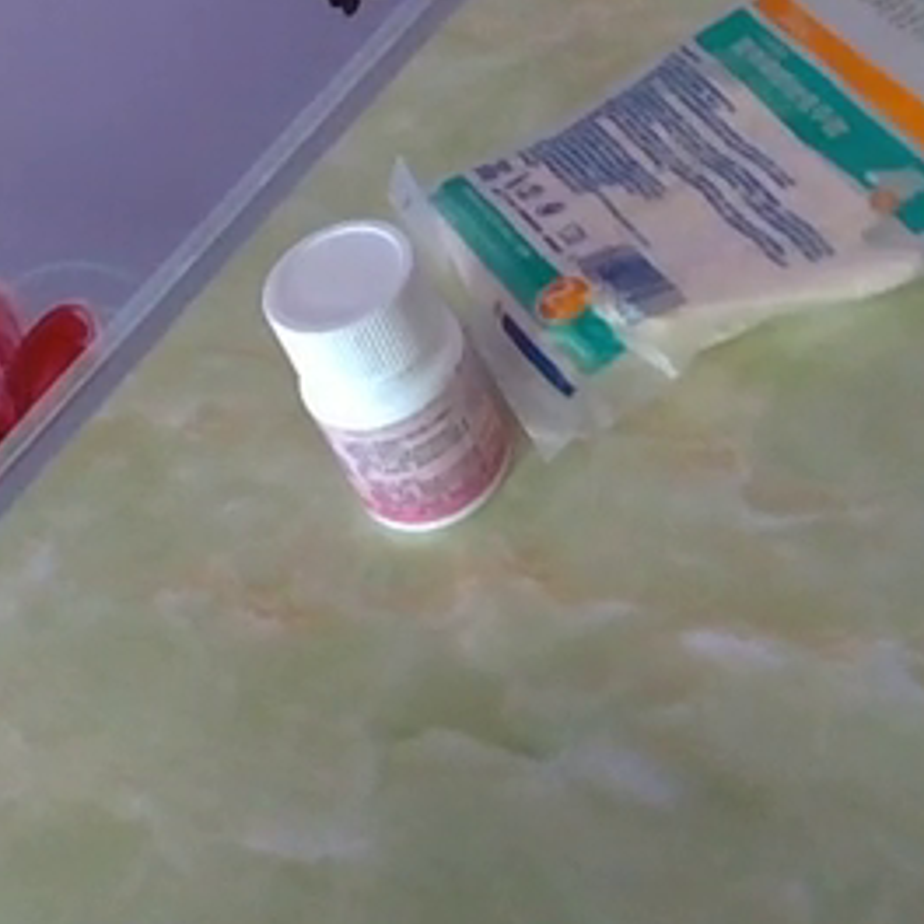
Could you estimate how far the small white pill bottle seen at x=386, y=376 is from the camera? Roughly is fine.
Approximately 21cm
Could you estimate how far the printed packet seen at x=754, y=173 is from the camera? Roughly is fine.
Approximately 27cm
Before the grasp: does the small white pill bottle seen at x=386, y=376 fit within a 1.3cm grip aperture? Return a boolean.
False
